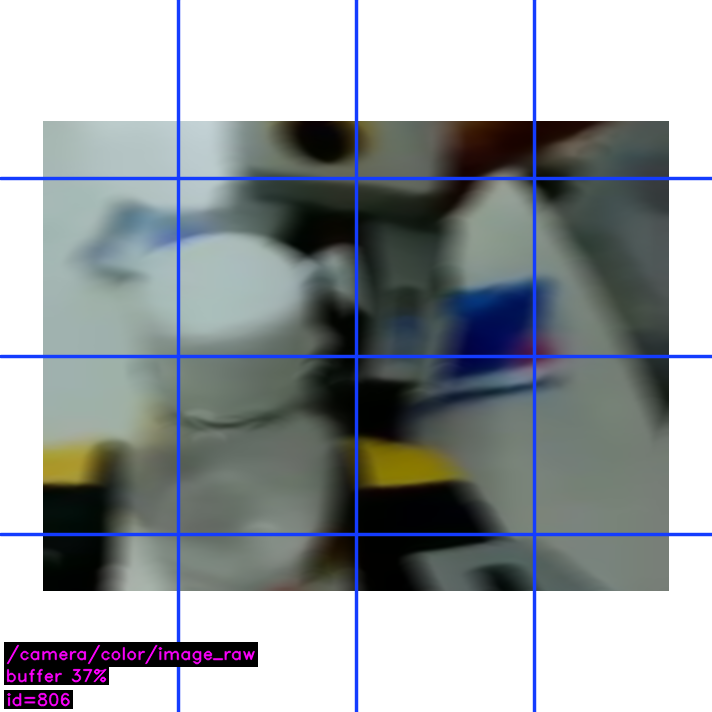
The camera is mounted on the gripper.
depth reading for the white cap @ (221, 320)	7.5 centimeters
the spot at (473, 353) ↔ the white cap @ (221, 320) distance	25.6 centimeters
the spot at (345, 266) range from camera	39.7 centimeters
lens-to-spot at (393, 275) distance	15.5 centimeters
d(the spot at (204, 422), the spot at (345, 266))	32.6 centimeters
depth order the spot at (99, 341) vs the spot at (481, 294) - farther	the spot at (481, 294)
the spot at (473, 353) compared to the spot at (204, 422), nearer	the spot at (204, 422)
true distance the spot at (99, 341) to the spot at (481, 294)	28.0 centimeters
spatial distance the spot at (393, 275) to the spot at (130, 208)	33.4 centimeters
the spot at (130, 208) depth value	37.8 centimeters
